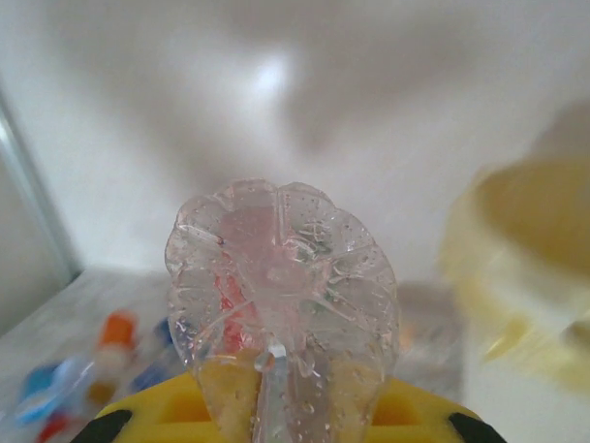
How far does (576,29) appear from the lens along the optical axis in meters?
0.422

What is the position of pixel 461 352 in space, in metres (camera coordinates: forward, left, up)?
(0.537, -0.236, -0.186)

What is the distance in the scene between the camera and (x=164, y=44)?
0.582 m

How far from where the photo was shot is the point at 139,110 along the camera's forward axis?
65.6 centimetres

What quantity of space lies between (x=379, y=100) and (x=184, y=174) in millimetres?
367

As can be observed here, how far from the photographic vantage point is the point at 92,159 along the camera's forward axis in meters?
0.752

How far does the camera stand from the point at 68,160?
77.6 centimetres

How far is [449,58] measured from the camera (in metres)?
0.473

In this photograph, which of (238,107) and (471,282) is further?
(238,107)

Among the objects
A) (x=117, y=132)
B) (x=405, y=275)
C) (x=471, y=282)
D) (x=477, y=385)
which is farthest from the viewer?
(x=117, y=132)

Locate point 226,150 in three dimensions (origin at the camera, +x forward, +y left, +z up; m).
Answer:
(0.640, 0.115, 0.119)

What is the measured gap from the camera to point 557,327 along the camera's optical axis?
254 millimetres

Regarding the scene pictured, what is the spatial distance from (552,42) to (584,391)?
14.89 inches

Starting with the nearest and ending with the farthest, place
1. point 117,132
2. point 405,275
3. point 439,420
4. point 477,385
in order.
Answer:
point 439,420
point 477,385
point 405,275
point 117,132

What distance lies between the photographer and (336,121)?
0.556 meters

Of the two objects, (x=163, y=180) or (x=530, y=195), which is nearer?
(x=530, y=195)

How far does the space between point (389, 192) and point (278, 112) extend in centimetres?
20.7

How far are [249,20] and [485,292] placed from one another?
0.453 metres

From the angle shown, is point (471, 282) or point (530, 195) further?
point (530, 195)

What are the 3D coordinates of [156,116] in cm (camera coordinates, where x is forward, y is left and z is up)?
(65.2, 23.8, 18.0)

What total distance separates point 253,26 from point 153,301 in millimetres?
541

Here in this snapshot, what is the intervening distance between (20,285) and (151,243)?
314 millimetres

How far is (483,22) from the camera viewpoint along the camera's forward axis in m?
0.444
